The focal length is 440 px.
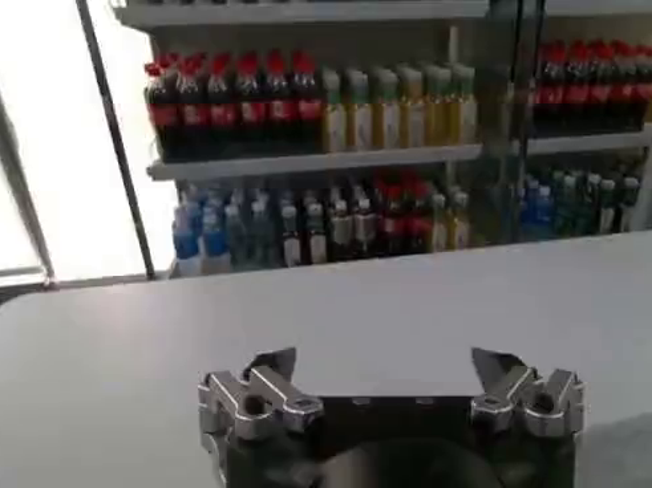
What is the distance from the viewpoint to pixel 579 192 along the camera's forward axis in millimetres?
1305

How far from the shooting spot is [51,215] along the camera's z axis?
183.7 cm

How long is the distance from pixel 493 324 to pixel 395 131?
2.940ft

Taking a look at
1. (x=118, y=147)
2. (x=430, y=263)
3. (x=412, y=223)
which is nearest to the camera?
(x=430, y=263)

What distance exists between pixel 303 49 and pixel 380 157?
48.0cm

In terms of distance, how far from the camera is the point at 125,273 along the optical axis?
1.977 meters

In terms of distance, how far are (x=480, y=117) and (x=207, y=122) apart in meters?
0.725

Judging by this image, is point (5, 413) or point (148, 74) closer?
point (5, 413)

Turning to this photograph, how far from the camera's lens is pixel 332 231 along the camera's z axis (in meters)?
1.256

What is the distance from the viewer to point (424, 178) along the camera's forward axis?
1407mm

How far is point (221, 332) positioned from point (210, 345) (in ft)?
0.054

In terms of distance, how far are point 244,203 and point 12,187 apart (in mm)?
1079

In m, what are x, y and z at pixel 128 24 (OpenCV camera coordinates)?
(-0.462, -0.515, 1.065)

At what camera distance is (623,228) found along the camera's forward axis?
4.313ft

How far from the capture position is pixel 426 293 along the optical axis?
402 mm

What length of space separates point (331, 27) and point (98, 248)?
1.315 meters

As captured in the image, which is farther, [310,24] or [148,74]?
[310,24]

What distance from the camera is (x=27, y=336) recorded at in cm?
38.2

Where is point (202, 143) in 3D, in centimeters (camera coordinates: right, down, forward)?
(-31.6, -25.7, 115.6)

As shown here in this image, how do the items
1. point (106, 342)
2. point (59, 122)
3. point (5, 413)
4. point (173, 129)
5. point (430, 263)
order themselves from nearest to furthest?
point (5, 413), point (106, 342), point (430, 263), point (173, 129), point (59, 122)

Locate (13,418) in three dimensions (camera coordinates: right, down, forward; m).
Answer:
(-0.203, 0.114, 0.298)

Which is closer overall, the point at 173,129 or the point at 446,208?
the point at 173,129

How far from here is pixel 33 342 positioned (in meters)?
0.373
